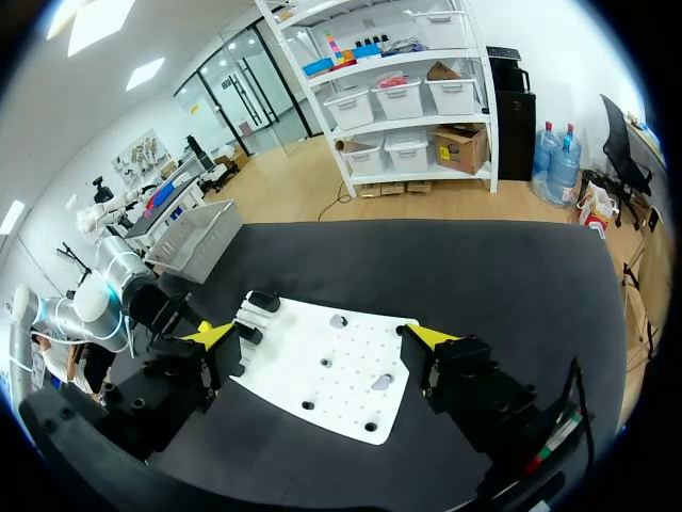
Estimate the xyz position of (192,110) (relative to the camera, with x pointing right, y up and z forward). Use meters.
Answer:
(-2.883, 2.946, 3.489)

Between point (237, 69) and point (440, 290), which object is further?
point (237, 69)

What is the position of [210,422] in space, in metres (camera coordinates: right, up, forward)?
(-0.187, -0.278, 0.241)

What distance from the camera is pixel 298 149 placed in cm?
322.7

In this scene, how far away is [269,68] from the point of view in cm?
258.2

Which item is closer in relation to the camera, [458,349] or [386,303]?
[458,349]

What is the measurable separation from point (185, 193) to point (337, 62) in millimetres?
1555

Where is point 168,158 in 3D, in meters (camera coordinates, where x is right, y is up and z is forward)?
(-3.288, 1.870, 3.544)

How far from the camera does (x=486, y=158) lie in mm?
1260

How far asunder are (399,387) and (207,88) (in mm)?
4929

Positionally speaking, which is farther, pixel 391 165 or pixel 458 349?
pixel 391 165

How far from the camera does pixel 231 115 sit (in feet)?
11.574

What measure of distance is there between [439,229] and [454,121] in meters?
1.185

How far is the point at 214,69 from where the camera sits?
275.7 centimetres

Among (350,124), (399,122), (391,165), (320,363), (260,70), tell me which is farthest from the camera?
(260,70)

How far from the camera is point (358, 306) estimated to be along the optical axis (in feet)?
1.001

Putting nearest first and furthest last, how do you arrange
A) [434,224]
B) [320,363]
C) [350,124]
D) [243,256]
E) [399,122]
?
[320,363] → [434,224] → [243,256] → [399,122] → [350,124]

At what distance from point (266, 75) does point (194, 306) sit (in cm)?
368.0

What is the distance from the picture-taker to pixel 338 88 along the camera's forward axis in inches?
60.75

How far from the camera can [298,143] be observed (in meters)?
3.479

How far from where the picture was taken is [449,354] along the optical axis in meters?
0.065

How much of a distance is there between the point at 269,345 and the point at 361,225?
26.4 cm

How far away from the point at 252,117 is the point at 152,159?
2.202 meters
